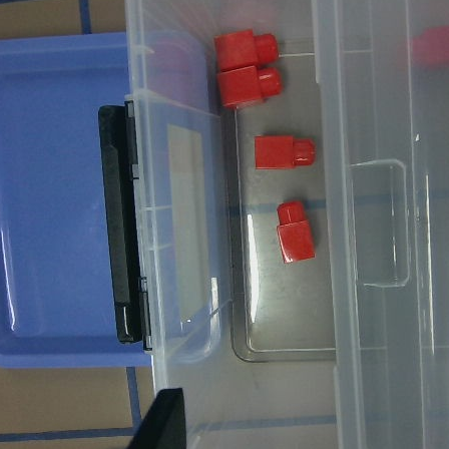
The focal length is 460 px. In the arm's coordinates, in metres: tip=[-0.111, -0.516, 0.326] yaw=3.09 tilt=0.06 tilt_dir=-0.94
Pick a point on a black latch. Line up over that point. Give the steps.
Black latch: at (120, 221)
Spot straight below the gripper: (313, 262)
Error right in the picture ≈ -0.139 m
Error up in the picture ≈ 0.054 m
Picture right, in the arm's axes = (cos(yaw), sin(yaw)) = (cos(3.09), sin(3.09)) = (-0.999, 0.052)
Picture up, in the arm's axes = (-sin(yaw), cos(yaw)) = (-0.052, -0.999)
Move = error right * picture right + error up * picture up = -0.139 * (-0.999, 0.052) + 0.054 * (-0.052, -0.999) = (0.136, -0.061) m
New position = tip + move = (-0.111, -0.516) + (0.136, -0.061) = (0.025, -0.577) m
Distance to move = sqrt(0.136^2 + (-0.061)^2) = 0.149 m
Lined up to begin with (within 0.02 m)? 0.149 >= 0.02, so no
